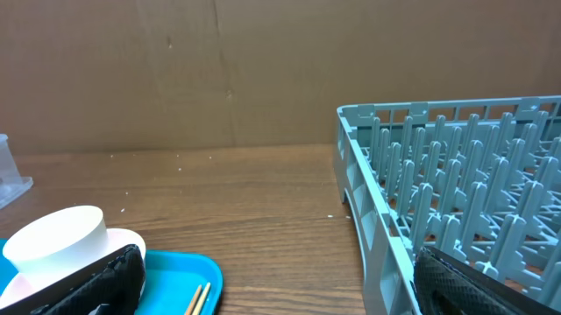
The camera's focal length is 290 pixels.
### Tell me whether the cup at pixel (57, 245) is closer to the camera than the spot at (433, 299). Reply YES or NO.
NO

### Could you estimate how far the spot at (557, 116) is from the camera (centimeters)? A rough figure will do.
Close to 51 cm.

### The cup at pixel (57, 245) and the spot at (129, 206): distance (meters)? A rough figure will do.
Around 0.22 m, point to point.

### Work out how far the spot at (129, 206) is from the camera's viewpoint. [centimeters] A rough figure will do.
The spot at (129, 206) sits about 47 cm away.

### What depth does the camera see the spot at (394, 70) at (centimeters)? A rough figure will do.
Around 57 cm.

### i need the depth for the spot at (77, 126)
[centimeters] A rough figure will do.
The depth is 66 cm.

